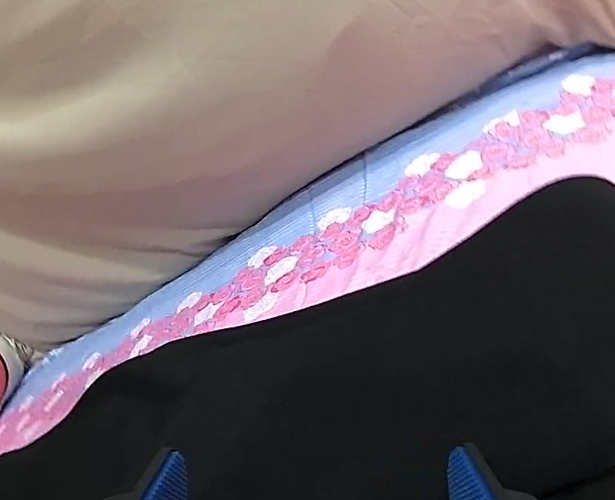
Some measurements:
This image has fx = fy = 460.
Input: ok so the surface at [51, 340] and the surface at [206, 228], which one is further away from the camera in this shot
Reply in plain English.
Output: In terms of distance to the camera, between the surface at [51, 340] and the surface at [206, 228] the larger belongs to the surface at [51, 340].
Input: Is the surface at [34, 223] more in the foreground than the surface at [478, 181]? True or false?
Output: False.
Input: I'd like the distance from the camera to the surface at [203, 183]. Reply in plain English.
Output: The estimated depth of the surface at [203, 183] from the camera is 487 mm.
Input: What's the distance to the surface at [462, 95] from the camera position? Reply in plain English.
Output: Measured from the camera, the surface at [462, 95] is 466 mm away.
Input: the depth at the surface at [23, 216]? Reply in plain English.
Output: The camera sees the surface at [23, 216] at a depth of 517 mm.
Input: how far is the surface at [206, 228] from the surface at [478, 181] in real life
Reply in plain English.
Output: Going straight from the surface at [478, 181] to the surface at [206, 228] covers 339 mm.
